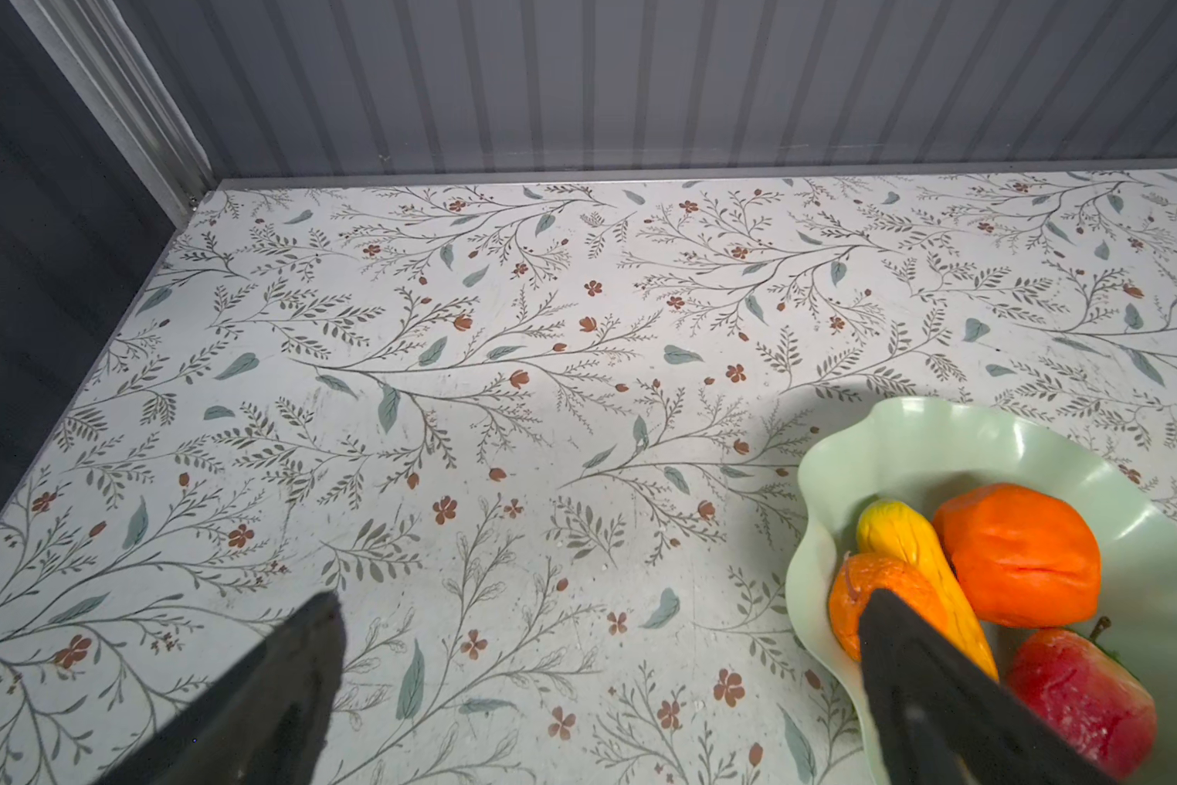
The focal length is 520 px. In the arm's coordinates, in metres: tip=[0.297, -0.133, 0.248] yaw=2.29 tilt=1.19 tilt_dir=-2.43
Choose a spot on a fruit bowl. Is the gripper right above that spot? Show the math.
Fruit bowl: at (926, 449)
Going straight down, the gripper lands at: (589, 747)
Gap right in the picture ≈ 0.216 m
Gap up in the picture ≈ 0.138 m
Picture right, in the arm's axes = (cos(yaw), sin(yaw)) = (cos(2.29), sin(2.29)) = (-0.659, 0.752)
Picture up, in the arm's axes = (-sin(yaw), cos(yaw)) = (-0.752, -0.659)
Move = gap right × picture right + gap up × picture up = 0.216 × (-0.659, 0.752) + 0.138 × (-0.752, -0.659) = (-0.246, 0.071) m
Goal = tip + move = (0.297, -0.133) + (-0.246, 0.071) = (0.051, -0.062) m
Distance to move = √((-0.246)² + 0.071²) = 0.256 m
Lined up (within 0.02 m)? 0.256 ≥ 0.02, so no
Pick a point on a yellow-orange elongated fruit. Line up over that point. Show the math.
Yellow-orange elongated fruit: at (895, 532)
Going straight down, the gripper lands at: (589, 747)
Gap right in the picture ≈ 0.174 m
Gap up in the picture ≈ 0.086 m
Picture right, in the arm's axes = (cos(yaw), sin(yaw)) = (cos(2.29), sin(2.29)) = (-0.659, 0.752)
Picture up, in the arm's axes = (-sin(yaw), cos(yaw)) = (-0.752, -0.659)
Move = gap right × picture right + gap up × picture up = 0.174 × (-0.659, 0.752) + 0.086 × (-0.752, -0.659) = (-0.179, 0.074) m
Goal = tip + move = (0.297, -0.133) + (-0.179, 0.074) = (0.118, -0.059) m
Distance to move = √((-0.179)² + 0.074²) = 0.194 m
Lined up before the move (within 0.02 m)? 0.194 ≥ 0.02, so no
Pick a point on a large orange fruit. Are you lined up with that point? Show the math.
Large orange fruit: at (1019, 542)
Going straight down, the gripper lands at: (589, 747)
Gap right in the picture ≈ 0.224 m
Gap up in the picture ≈ 0.072 m
Picture right, in the arm's axes = (cos(yaw), sin(yaw)) = (cos(2.29), sin(2.29)) = (-0.659, 0.752)
Picture up, in the arm's axes = (-sin(yaw), cos(yaw)) = (-0.752, -0.659)
Move = gap right × picture right + gap up × picture up = 0.224 × (-0.659, 0.752) + 0.072 × (-0.752, -0.659) = (-0.202, 0.121) m
Goal = tip + move = (0.297, -0.133) + (-0.202, 0.121) = (0.095, -0.012) m
Distance to move = √((-0.202)² + 0.121²) = 0.235 m
Lined up (within 0.02 m)? 0.235 ≥ 0.02, so no
